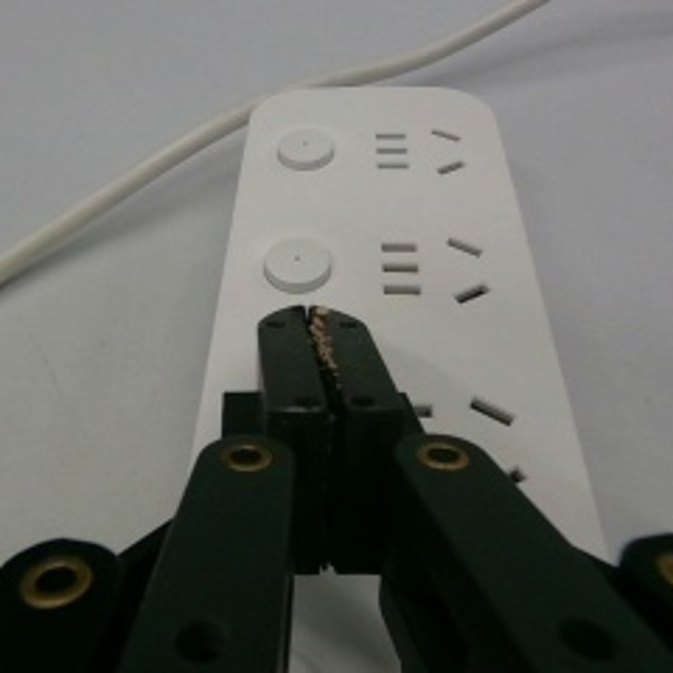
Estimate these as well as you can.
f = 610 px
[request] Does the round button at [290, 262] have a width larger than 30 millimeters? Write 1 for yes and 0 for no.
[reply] 0
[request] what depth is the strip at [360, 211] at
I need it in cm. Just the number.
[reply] 14.2
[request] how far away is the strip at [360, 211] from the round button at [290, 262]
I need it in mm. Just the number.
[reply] 24
